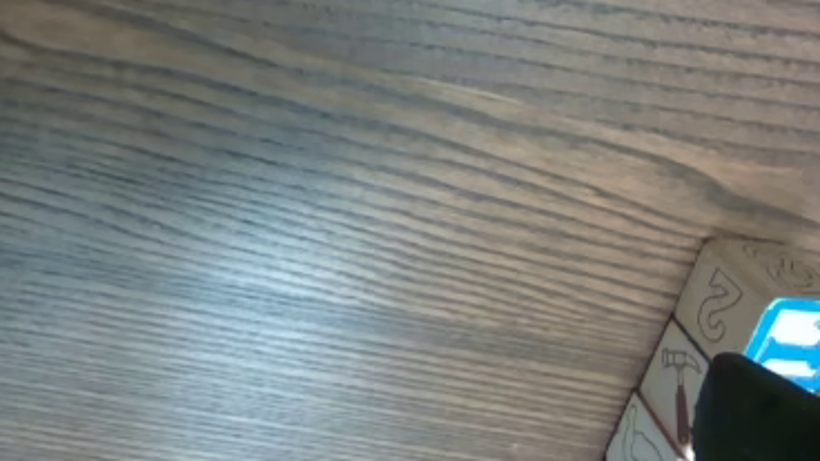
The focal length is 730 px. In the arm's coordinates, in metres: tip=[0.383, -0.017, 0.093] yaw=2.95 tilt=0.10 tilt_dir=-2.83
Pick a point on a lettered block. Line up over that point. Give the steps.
Lettered block: pixel (765, 310)
Spot straight below the gripper: (269, 112)
Offset right in the image ~ 0.131 m
Offset up in the image ~ -0.048 m
Image right, in the arm's axes = (cos(yaw), sin(yaw)) = (cos(2.95), sin(2.95)) = (-0.982, 0.190)
Image up, in the arm's axes = (-sin(yaw), cos(yaw)) = (-0.190, -0.982)
Move = offset right * image right + offset up * image up = 0.131 * (-0.982, 0.190) + (-0.048) * (-0.190, -0.982) = (-0.120, 0.072) m
New position = tip + move = (0.383, -0.017) + (-0.120, 0.072) = (0.263, 0.055) m
Length of the move = sqrt((-0.120)**2 + 0.072**2) = 0.140 m
Lined up before the move (within 0.02 m)? 0.140 >= 0.02, so no
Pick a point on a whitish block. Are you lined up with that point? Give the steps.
Whitish block: pixel (671, 381)
Spot straight below the gripper: (269, 112)
Offset right in the image ~ 0.124 m
Offset up in the image ~ -0.088 m
Image right, in the arm's axes = (cos(yaw), sin(yaw)) = (cos(2.95), sin(2.95)) = (-0.982, 0.190)
Image up, in the arm's axes = (-sin(yaw), cos(yaw)) = (-0.190, -0.982)
Move = offset right * image right + offset up * image up = 0.124 * (-0.982, 0.190) + (-0.088) * (-0.190, -0.982) = (-0.105, 0.110) m
New position = tip + move = (0.383, -0.017) + (-0.105, 0.110) = (0.278, 0.093) m
Length of the move = sqrt((-0.105)**2 + 0.110**2) = 0.152 m
Lined up (within 0.02 m)? 0.152 >= 0.02, so no
